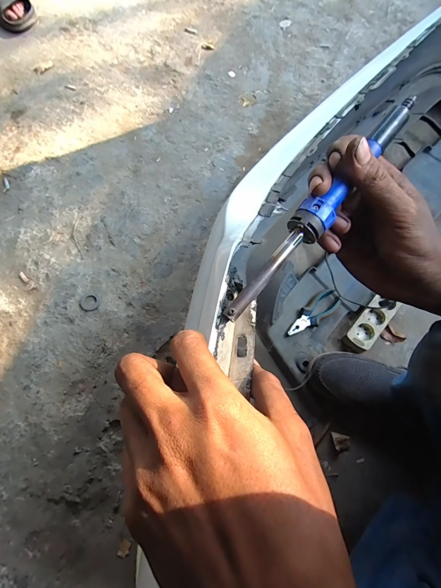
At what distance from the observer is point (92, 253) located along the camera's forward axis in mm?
705

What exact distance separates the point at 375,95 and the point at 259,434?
95.4 cm

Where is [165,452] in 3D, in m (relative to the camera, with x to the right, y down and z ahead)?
(-0.024, 0.069, 0.122)

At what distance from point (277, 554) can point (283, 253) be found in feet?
0.542

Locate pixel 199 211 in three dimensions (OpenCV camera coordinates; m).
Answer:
(-0.053, -0.212, 0.722)

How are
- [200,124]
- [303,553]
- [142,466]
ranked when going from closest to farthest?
1. [303,553]
2. [142,466]
3. [200,124]

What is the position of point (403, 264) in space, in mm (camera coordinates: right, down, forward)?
(144, -23, 221)

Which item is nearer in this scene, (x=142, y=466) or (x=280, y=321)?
(x=142, y=466)

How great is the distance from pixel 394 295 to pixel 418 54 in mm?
926

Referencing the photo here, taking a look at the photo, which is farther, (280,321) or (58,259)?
(58,259)

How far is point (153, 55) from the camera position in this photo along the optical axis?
915 mm

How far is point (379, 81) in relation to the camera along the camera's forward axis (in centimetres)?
55.7

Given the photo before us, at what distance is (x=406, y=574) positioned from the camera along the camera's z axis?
22.9cm

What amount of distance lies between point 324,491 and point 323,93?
102.0cm

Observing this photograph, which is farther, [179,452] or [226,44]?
[226,44]

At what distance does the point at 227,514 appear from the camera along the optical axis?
0.361 ft

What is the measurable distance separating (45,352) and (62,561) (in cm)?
40.2

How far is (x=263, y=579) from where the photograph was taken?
0.100 metres

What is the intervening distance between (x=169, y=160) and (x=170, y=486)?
0.804 m

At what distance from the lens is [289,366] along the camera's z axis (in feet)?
2.000

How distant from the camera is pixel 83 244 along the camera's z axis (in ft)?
2.352

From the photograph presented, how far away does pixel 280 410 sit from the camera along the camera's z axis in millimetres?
159

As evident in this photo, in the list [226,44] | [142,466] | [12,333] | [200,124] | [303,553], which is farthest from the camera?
[226,44]
